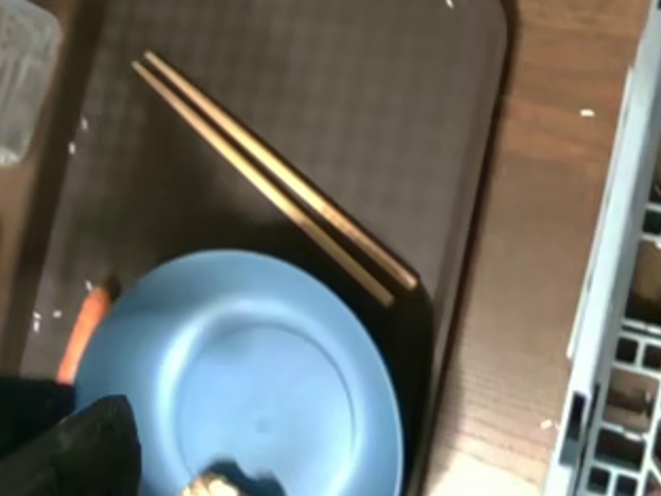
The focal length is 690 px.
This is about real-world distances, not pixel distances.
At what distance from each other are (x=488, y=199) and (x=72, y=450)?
1.056 ft

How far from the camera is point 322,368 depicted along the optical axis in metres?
0.41

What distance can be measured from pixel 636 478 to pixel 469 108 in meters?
0.21

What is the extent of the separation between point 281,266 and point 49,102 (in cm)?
23.9

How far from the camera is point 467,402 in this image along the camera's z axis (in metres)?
0.38

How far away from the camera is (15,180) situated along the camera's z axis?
0.51 metres

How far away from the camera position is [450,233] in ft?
1.26

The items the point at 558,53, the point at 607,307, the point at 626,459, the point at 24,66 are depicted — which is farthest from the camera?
the point at 24,66

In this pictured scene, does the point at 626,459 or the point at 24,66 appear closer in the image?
the point at 626,459

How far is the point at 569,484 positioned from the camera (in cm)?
26.7

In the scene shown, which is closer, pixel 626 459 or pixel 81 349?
pixel 626 459

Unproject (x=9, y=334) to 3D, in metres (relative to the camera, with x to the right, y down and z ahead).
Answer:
(-0.212, 0.057, 0.500)

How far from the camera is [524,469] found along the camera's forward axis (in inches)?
14.45

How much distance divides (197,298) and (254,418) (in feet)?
0.26

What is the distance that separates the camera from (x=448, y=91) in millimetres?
390

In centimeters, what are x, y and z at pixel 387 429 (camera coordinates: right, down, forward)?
(3.2, 9.7, 37.4)

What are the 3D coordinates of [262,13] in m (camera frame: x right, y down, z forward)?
(-0.042, -0.151, 0.441)

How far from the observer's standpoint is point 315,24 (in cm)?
42.6

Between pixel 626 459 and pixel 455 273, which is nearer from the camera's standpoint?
pixel 626 459

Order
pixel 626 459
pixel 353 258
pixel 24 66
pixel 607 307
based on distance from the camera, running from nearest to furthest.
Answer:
pixel 607 307 → pixel 626 459 → pixel 353 258 → pixel 24 66

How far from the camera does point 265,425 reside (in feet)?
1.38

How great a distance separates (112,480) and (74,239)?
1.369 ft

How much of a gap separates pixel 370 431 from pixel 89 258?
0.22 meters
